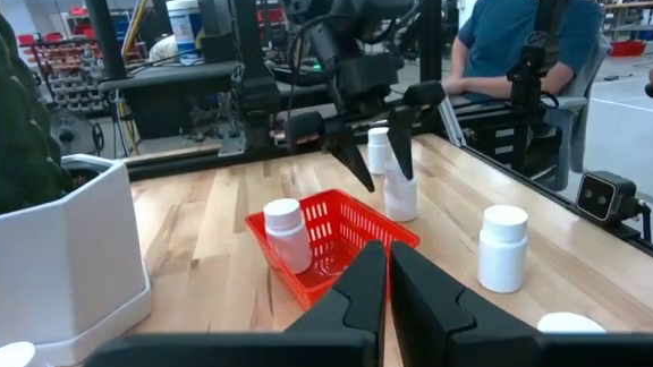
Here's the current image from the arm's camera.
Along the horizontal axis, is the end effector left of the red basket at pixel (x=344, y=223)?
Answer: no
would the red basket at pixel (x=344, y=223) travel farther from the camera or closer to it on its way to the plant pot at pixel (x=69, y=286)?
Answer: closer
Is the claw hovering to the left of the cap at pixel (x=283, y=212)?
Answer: no
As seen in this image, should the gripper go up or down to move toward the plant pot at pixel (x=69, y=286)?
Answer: down
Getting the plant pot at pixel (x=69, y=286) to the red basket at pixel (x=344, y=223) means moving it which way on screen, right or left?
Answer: right
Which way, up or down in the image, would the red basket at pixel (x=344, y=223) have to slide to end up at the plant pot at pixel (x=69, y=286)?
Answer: down
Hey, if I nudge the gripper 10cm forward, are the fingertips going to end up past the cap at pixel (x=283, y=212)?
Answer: no
